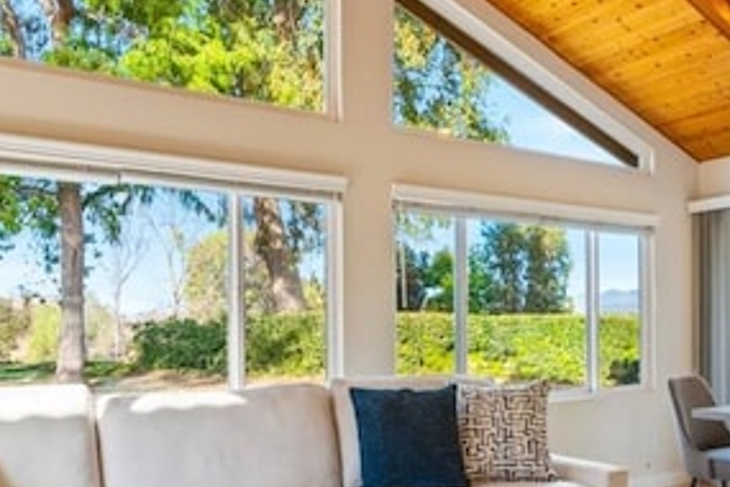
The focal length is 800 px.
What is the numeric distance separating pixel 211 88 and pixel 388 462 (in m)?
2.04

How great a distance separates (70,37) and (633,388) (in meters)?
4.03

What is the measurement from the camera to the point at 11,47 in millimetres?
3626

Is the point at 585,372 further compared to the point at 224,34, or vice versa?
the point at 585,372

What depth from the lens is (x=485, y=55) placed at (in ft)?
16.7

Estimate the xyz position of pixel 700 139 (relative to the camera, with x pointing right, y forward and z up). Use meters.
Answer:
(2.42, 5.57, 0.74)

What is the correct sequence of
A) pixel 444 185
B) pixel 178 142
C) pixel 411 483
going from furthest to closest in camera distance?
pixel 444 185, pixel 178 142, pixel 411 483

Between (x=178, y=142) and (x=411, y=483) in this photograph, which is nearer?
(x=411, y=483)

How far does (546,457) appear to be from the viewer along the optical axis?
331 cm

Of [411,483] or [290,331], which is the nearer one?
[411,483]

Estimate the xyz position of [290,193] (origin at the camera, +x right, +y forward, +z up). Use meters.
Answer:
(-0.36, 4.14, 0.24)

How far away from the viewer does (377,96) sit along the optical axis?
4.50 m

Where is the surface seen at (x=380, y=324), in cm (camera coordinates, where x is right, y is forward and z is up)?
(10, 433, -45)

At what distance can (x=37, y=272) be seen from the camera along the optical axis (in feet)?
11.8

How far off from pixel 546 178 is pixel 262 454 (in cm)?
282

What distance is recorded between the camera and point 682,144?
5.71 metres

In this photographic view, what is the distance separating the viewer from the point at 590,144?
5439 millimetres

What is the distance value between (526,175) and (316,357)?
1818mm

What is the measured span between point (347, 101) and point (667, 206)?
264cm

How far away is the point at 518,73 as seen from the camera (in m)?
5.22

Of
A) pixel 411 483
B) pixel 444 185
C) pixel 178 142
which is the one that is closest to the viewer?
pixel 411 483

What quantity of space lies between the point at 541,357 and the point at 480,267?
2.46 feet

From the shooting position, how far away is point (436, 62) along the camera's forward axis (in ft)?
16.0
